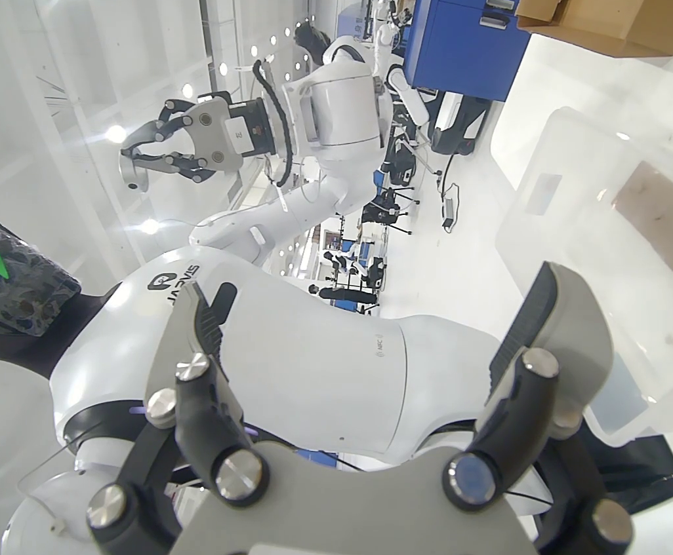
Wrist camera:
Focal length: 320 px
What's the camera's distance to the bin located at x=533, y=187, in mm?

403 mm or so.

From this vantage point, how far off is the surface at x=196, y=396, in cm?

Around 7.8 cm.

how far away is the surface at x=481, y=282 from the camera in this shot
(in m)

It's 1.943 m away.

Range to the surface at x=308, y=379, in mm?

About 426 mm from the camera.

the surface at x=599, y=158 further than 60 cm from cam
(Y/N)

N.

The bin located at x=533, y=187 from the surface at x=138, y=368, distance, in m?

Roughly 0.540 m in a straight line.

